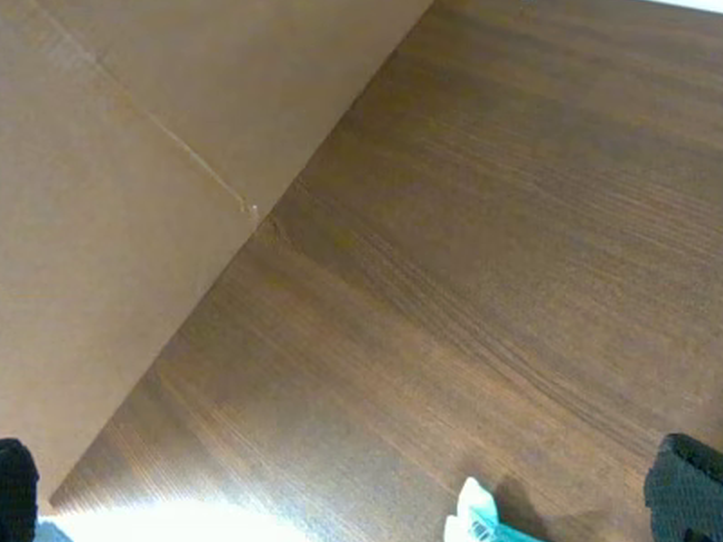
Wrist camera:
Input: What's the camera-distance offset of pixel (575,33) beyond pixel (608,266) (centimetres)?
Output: 12.1 centimetres.
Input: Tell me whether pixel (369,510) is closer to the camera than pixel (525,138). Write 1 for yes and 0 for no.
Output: 1
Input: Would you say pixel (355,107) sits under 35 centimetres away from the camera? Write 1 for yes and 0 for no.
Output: 0
